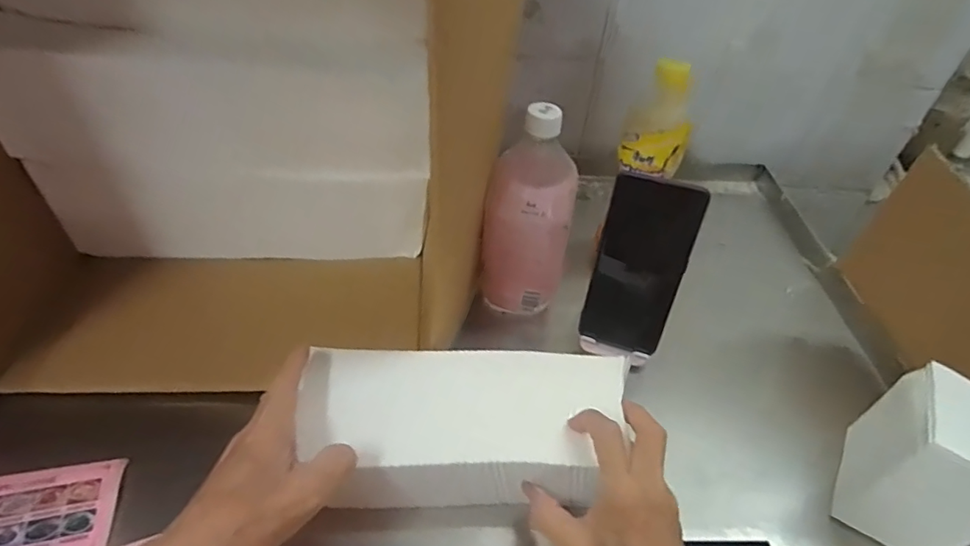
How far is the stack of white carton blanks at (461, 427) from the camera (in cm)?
39.9
